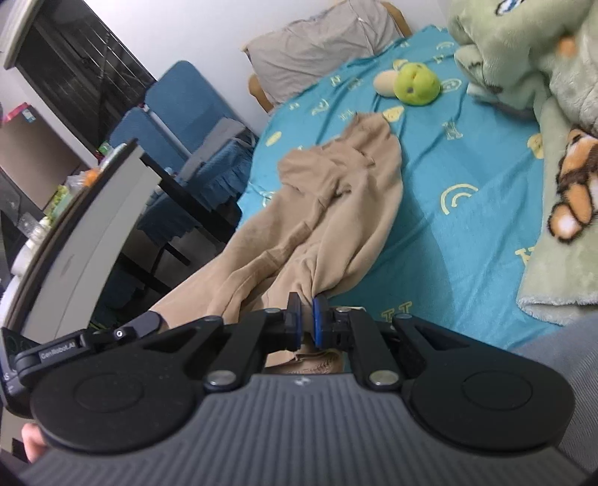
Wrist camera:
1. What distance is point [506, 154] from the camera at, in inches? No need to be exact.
It's about 15 inches away.
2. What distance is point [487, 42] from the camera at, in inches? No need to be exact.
It's about 10 inches away.
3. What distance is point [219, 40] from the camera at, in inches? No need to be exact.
It's about 45 inches away.
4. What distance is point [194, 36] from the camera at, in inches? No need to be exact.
It's about 44 inches away.
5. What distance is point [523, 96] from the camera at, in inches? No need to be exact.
It's about 12 inches away.
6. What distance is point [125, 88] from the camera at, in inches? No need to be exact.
It's about 53 inches away.
